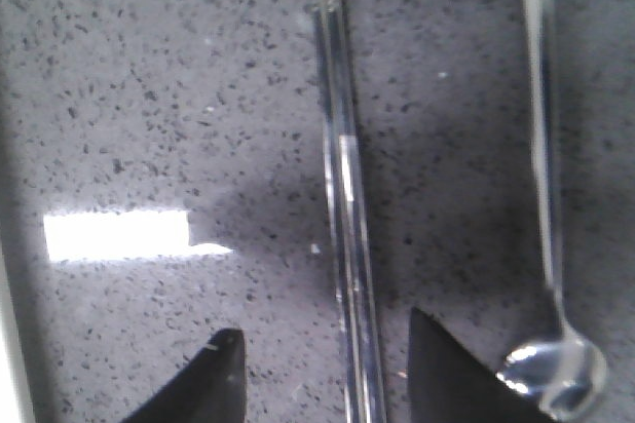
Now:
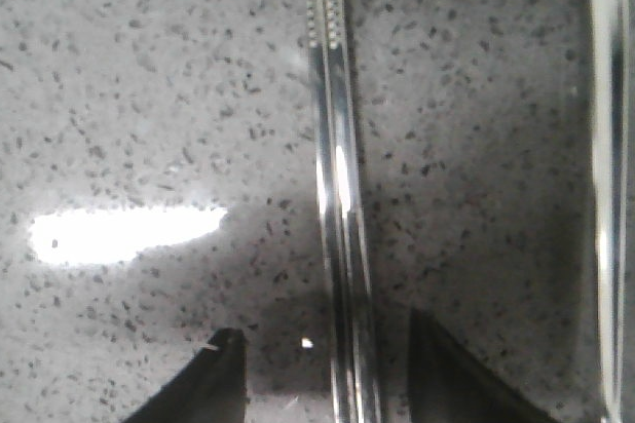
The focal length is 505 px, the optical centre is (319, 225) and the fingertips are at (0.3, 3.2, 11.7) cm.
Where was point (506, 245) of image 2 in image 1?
[468, 168]
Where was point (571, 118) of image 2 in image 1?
[515, 65]
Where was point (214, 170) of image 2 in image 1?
[241, 110]
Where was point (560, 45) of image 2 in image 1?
[503, 9]
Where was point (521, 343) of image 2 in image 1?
[483, 247]
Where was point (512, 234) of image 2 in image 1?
[472, 159]
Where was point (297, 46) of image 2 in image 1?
[304, 12]
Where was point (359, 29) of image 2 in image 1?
out of view
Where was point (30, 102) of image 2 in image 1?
[99, 56]
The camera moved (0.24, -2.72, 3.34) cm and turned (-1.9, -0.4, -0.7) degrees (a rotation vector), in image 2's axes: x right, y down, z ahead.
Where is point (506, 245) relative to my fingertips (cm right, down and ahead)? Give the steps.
Match in image 1: (468, 168)
Lens distortion: small
With the camera's turn undone = (468, 168) rotated by (1.9, 0.4, 0.7) degrees = (473, 153)
Disparity in y = 153 - 245 = -92 px
Pixels from centre = 153 - 225 = -72 px
Depth = (focal length * move down - pixels from centre * move ahead) / disparity = (505 * (-2.72) - (-72) * 3.34) / (-92) = (-1373.6 - (-240.48)) / (-92) = -1133.12 / (-92) = 12.3 cm
Right of the camera = (x - centre x) * depth / focal length = (506 - 319) * 12.3 / 505 = 4.6 cm
Down from the camera = (y - centre y) * depth / focal length = (245 - 225) * 12.3 / 505 = 0.5 cm
From the fingertips = (right, down, depth) - fingertips = (4.6, 0.5, 12.3) - (0.3, 3.2, 11.7) = (4.3, -2.7, 0.6) cm
Would closing now pinch that exact spot? no
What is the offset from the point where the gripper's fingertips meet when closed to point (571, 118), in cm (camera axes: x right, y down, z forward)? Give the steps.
Match in image 1: (515, 65)
Lens distortion: small
With the camera's turn undone = (515, 65) rotated by (1.9, 0.4, 0.7) degrees = (523, 48)
Disparity in y = 48 - 118 = -70 px
Pixels from centre = 48 - 225 = -177 px
Depth = (focal length * move down - pixels from centre * move ahead) / disparity = (505 * (-2.72) - (-177) * 3.34) / (-70) = (-1373.6 - (-591.18)) / (-70) = -782.42 / (-70) = 11.2 cm
Right of the camera = (x - centre x) * depth / focal length = (571 - 319) * 11.2 / 505 = 5.6 cm
Down from the camera = (y - centre y) * depth / focal length = (118 - 225) * 11.2 / 505 = -2.4 cm
From the fingertips = (right, down, depth) - fingertips = (5.6, -2.4, 11.2) - (0.3, 3.2, 11.7) = (5.3, -5.6, -0.5) cm
Would closing now pinch that exact spot? no
